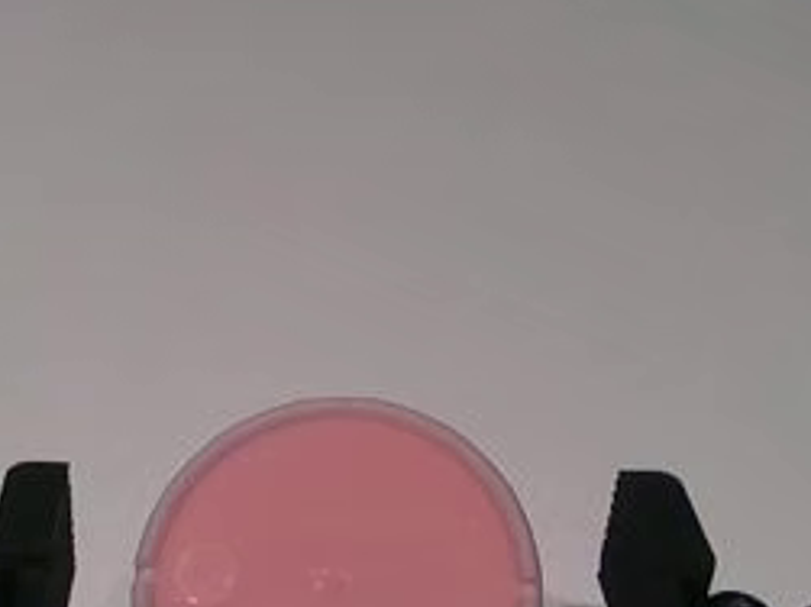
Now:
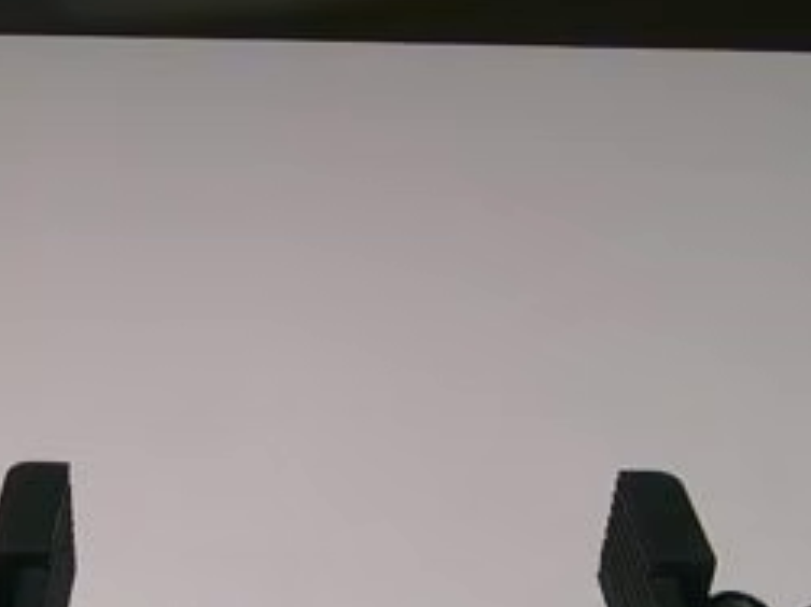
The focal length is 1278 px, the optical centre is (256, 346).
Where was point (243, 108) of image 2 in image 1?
out of view
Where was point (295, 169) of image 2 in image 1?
out of view
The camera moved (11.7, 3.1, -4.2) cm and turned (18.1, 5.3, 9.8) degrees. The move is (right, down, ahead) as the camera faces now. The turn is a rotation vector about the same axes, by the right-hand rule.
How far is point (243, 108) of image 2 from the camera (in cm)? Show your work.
Same point in image 1: out of view, so can't triangulate
Depth by eye ≈ 40.0 cm
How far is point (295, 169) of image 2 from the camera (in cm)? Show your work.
Same point in image 1: out of view, so can't triangulate
Depth by eye ≈ 37.4 cm
